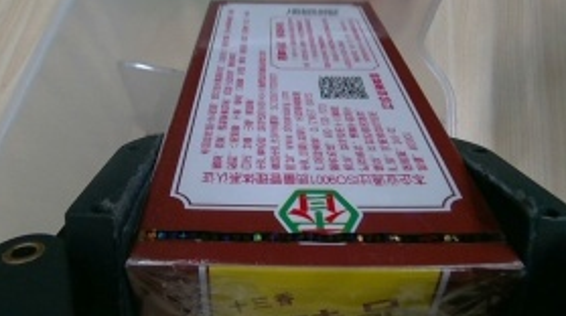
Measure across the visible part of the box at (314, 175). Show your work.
Actual size ≈ 5.9 cm
Opposite edges: (155, 175), (467, 175)
Size in the image = 467 - 155 = 312 px
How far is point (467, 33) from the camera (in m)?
0.260
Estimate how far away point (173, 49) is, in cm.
19.7
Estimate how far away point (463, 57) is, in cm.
25.3
